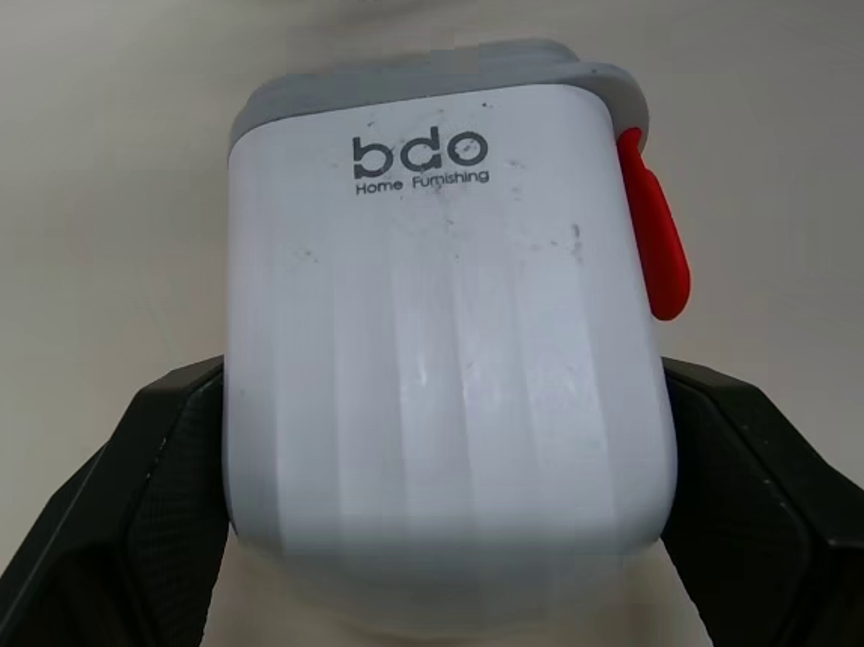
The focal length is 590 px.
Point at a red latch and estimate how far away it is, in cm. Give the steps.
Location: (658, 239)
Endpoints: (633, 130), (676, 316)
Span in pixels = √((676 - 633)² + (316 - 130)²) = 191 px
Real span ≈ 3.2 cm
Distance from the camera = focal length · real span / span in pixels = 590 · 3.2 / 191 = 9.9 cm
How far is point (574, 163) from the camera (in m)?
0.08
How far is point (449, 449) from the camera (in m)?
0.07
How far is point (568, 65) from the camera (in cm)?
8.8
